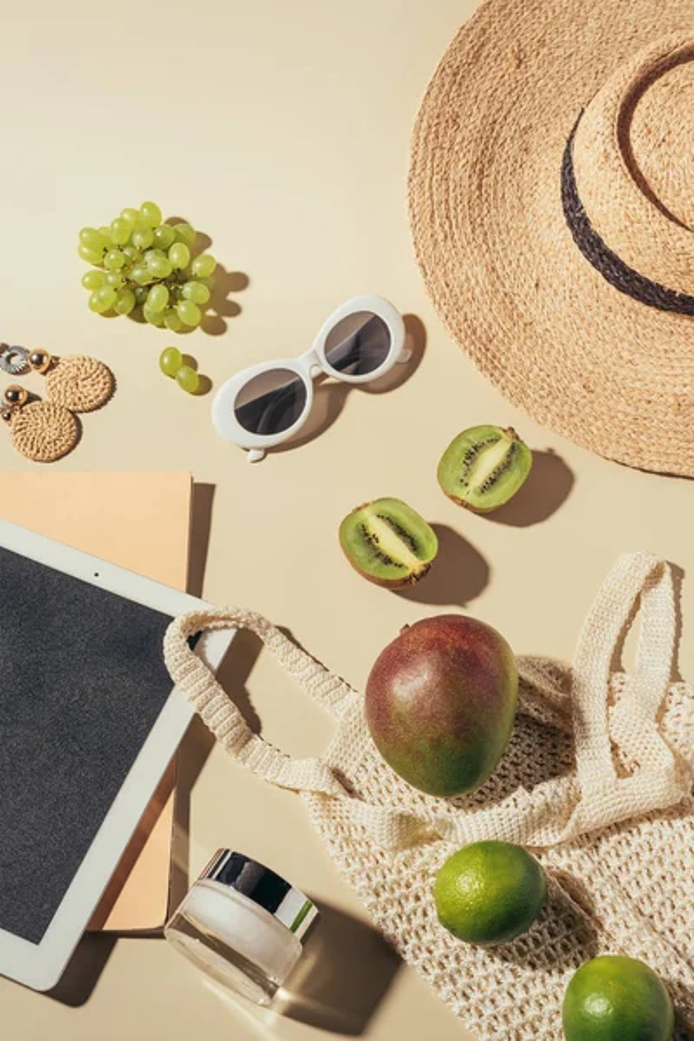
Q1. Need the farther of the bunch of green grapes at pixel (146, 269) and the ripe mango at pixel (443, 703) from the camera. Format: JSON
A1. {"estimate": "bunch of green grapes"}

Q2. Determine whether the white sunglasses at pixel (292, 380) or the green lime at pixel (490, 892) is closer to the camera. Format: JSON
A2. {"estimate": "green lime"}

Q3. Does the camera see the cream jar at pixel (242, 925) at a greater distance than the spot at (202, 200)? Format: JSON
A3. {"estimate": false}

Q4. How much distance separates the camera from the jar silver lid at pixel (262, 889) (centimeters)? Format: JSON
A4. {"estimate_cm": 95.1}

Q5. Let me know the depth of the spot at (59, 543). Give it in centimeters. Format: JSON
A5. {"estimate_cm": 105.2}

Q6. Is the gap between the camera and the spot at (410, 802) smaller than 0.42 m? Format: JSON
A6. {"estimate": false}

